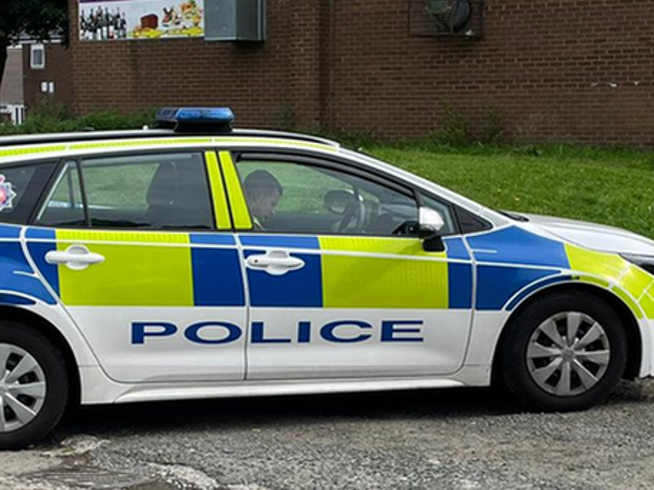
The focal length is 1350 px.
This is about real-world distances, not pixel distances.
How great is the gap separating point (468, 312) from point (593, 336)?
699 mm

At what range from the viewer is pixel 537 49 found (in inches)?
852

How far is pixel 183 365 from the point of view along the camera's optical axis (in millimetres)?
6475

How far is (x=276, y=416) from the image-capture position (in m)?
6.96

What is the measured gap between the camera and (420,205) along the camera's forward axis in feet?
22.6

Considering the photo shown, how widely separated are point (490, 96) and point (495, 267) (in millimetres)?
15671

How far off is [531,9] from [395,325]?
51.6 feet

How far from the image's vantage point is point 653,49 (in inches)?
818

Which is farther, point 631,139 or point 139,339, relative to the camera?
point 631,139

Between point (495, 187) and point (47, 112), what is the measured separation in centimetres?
1262

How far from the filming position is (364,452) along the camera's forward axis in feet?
20.4

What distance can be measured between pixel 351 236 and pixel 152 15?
18939 millimetres

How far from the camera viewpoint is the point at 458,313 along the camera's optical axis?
22.3 feet

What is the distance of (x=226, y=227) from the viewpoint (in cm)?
656

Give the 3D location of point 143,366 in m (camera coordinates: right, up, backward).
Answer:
(-0.88, -0.58, -6.43)

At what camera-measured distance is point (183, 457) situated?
6.10 metres

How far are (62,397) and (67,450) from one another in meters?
0.25

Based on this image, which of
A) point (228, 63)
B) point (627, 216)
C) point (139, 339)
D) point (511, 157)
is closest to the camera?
point (139, 339)

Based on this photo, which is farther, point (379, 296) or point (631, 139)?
point (631, 139)

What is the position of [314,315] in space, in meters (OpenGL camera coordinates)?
(-0.06, -0.34, -6.61)

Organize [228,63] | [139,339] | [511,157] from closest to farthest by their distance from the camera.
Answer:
[139,339], [511,157], [228,63]

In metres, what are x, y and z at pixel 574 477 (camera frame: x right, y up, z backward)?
(1.06, -1.00, -5.78)

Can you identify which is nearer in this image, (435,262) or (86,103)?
(435,262)
